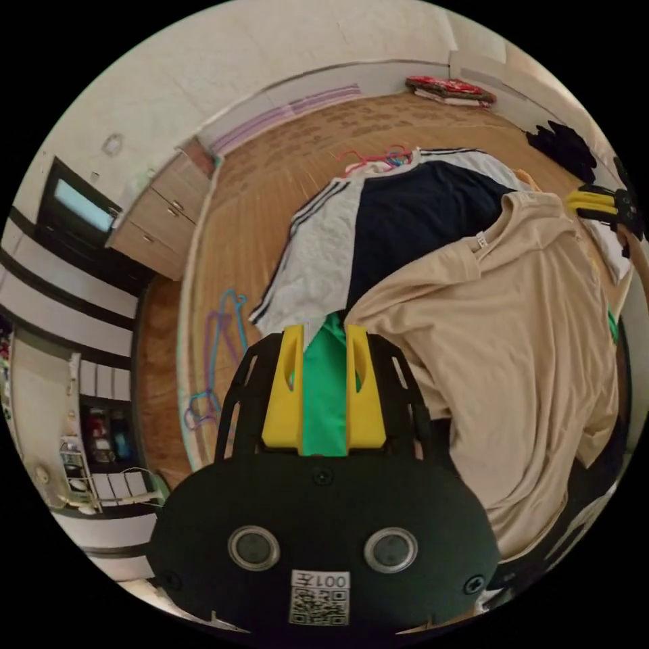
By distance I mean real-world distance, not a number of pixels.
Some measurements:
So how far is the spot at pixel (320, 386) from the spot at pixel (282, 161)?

~40.4 in

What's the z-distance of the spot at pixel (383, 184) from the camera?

~14.5 in

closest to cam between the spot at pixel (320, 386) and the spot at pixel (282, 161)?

the spot at pixel (320, 386)

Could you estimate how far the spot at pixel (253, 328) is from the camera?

~18.2 in

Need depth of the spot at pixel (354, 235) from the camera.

~13.4 in

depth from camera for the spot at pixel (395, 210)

~13.4 in

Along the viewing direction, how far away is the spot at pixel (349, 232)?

~13.7 in

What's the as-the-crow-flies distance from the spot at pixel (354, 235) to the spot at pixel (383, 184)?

~7.4 in

